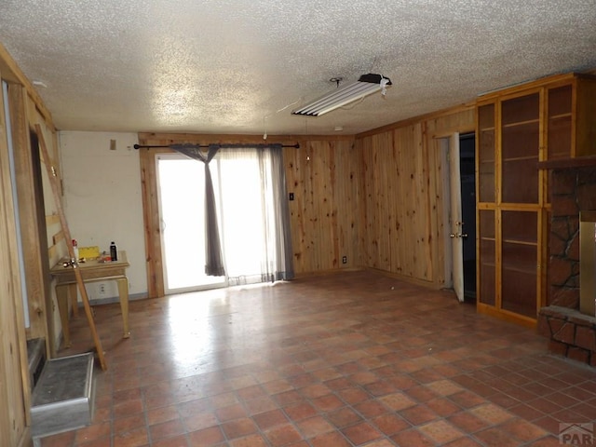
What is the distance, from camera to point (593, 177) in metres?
3.17

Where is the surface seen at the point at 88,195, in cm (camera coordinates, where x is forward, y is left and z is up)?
(551, 287, 39)

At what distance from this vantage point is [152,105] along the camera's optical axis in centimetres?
412

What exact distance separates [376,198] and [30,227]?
5.02 metres

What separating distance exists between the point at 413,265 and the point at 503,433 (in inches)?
148

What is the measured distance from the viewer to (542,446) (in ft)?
7.23

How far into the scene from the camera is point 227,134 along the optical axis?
619cm

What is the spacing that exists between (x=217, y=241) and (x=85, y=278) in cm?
230

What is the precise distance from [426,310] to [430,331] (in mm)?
679

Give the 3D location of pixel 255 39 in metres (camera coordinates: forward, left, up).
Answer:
(2.50, 0.26, 1.14)

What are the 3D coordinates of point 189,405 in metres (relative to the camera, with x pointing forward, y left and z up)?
(2.80, 0.75, -1.27)

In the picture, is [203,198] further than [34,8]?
Yes

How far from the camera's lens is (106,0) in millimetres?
1913

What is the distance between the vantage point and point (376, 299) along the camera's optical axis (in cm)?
525

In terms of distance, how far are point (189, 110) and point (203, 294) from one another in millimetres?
2734

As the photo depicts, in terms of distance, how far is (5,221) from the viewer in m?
2.29

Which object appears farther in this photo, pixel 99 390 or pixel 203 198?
pixel 203 198

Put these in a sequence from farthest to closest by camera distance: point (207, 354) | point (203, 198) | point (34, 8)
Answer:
point (203, 198) > point (207, 354) > point (34, 8)

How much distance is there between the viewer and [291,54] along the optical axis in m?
2.79

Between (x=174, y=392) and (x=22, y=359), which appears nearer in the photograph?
(x=22, y=359)

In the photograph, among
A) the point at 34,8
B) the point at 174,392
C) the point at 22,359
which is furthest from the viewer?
the point at 174,392

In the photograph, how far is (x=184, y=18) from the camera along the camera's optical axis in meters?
2.15

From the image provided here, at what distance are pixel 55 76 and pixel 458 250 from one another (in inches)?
181
